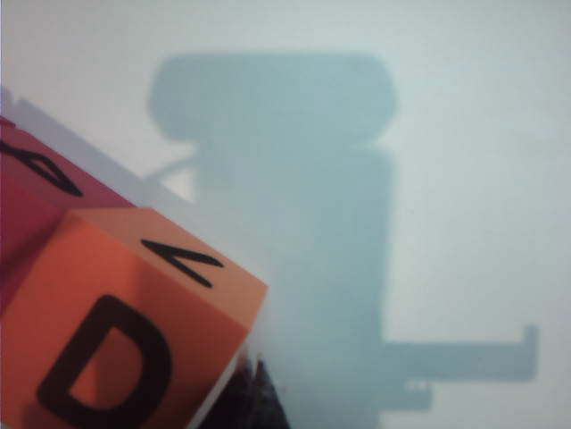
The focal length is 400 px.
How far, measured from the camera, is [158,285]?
0.09 m

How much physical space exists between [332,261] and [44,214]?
0.09 m

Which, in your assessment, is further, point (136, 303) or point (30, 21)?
point (30, 21)

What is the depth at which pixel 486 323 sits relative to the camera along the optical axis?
0.14 metres

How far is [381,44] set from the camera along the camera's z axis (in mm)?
143

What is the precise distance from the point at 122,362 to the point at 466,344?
11.5 cm

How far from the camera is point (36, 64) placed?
14.5cm

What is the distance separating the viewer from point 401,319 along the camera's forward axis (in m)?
0.15

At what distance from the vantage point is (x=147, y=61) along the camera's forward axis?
0.473 ft

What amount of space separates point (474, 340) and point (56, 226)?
137 millimetres

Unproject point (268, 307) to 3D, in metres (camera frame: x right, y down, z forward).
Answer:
(-0.008, 0.034, 0.146)

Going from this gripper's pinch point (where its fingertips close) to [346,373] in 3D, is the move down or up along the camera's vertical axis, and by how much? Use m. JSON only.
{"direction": "down", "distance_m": 0.020}

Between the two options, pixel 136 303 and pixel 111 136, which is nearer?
pixel 136 303

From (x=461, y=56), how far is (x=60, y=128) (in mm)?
144

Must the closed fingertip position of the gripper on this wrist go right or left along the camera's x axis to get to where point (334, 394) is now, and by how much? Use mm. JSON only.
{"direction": "right", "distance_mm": 25}

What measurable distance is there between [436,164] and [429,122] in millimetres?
15

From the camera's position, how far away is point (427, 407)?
0.15m

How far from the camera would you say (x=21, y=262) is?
0.309 ft

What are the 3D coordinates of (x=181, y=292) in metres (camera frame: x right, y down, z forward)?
(-0.025, 0.018, 0.094)

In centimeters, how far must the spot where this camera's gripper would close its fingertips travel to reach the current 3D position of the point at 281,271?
5.3

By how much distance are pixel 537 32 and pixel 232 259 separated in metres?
0.13

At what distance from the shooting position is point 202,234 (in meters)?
0.15

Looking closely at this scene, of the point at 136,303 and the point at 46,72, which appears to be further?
the point at 46,72

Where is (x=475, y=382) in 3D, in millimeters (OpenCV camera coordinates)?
(66, 61, 146)

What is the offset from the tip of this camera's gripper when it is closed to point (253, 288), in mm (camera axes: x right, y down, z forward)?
(-3, -13, 34)
